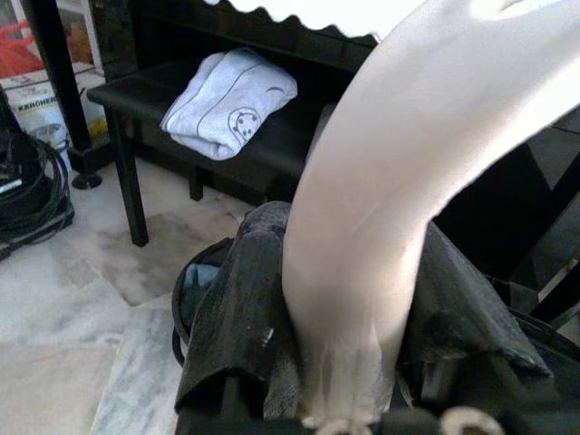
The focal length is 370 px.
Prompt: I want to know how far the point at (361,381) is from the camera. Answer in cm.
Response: Roughly 6.4 cm

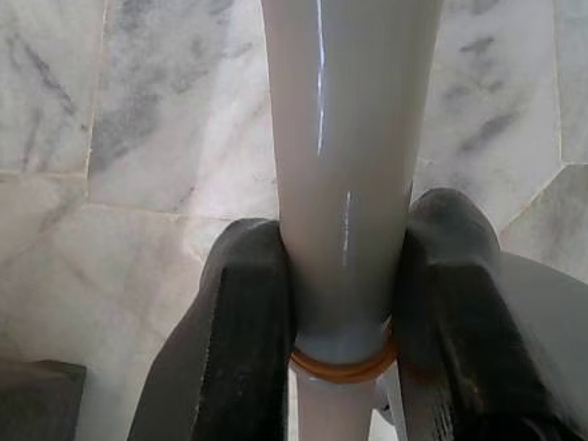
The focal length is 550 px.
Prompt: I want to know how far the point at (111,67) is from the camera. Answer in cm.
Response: Roughly 64.6 cm

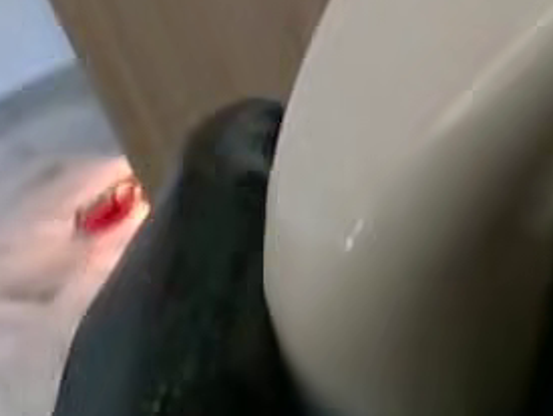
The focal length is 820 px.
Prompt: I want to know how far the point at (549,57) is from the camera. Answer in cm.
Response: Roughly 6.4 cm

